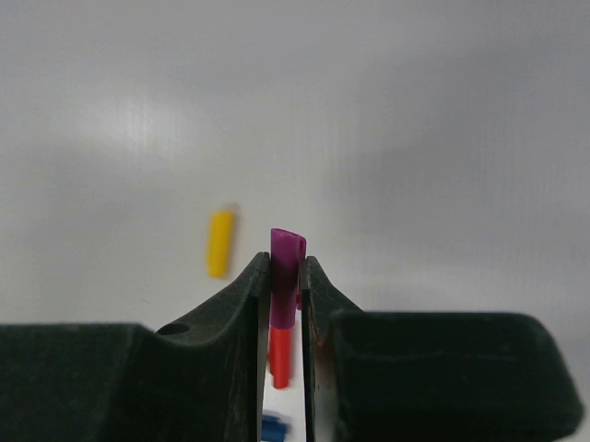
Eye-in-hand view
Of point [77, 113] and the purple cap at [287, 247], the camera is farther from point [77, 113].
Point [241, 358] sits 7.4 cm from the camera.
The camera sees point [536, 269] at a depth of 20.7 cm.
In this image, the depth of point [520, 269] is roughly 20.8 cm.
